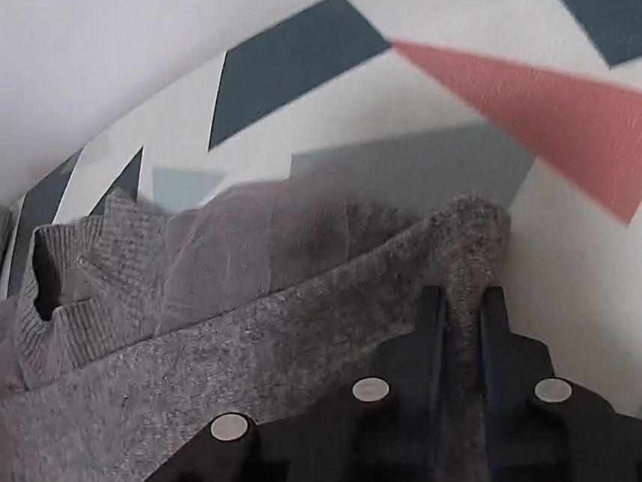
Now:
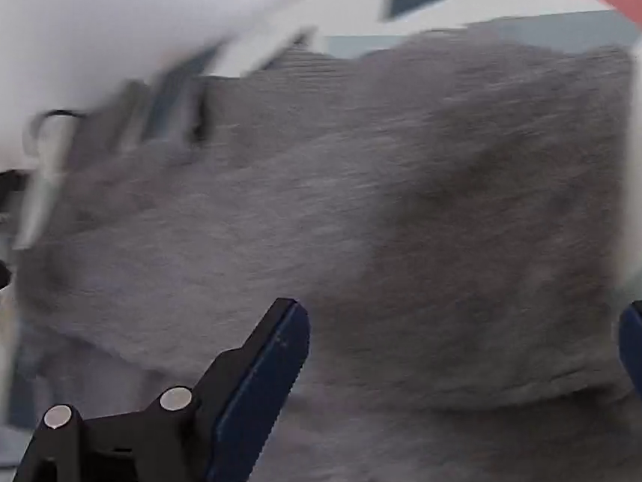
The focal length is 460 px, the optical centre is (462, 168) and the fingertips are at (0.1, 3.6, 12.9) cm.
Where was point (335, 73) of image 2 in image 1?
[150, 241]
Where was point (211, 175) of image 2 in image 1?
[60, 363]
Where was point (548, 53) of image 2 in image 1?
[394, 215]
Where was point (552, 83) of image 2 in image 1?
[390, 280]
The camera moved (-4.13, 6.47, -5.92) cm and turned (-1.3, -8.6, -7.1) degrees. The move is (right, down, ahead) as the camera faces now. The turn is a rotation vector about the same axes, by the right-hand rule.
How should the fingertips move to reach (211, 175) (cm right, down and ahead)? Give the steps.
In image 1: (60, 363)
Lens distortion: too large to triangulate
Depth: about 24.0 cm
Right of the camera: about -14.7 cm
Down from the camera: about 0.4 cm
Offset = (right, down, depth) - fingertips = (-14.7, 0.4, 24.0) - (0.1, 3.6, 12.9) = (-14.8, -3.2, 11.1) cm
Between the fingers? no
